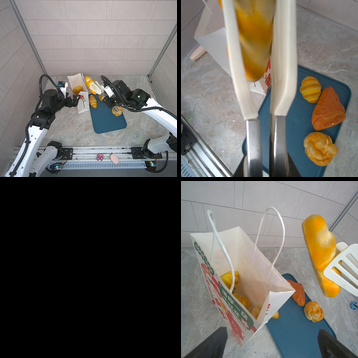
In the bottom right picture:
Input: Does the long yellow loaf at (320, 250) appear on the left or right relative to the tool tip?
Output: Right.
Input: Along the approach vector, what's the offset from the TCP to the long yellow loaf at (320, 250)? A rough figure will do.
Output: 7 centimetres.
